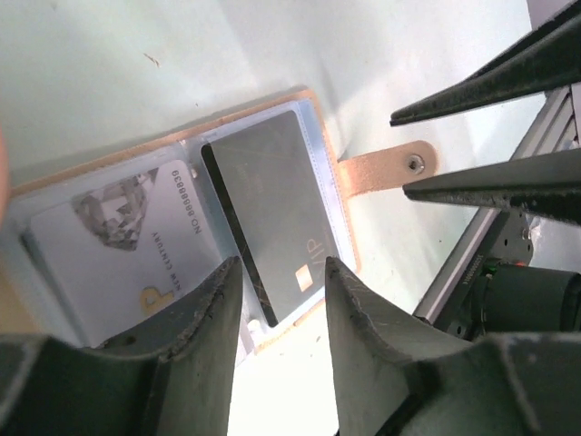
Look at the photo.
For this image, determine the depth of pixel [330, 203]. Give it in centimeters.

Approx. 19.8 centimeters.

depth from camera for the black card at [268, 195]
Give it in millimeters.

Approx. 172 millimeters.

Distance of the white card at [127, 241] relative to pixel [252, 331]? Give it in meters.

Approx. 0.071 meters.

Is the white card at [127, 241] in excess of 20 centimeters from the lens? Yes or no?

No.

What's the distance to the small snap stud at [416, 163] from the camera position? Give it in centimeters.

Approx. 19.1 centimeters.

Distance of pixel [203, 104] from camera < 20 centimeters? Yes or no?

Yes.

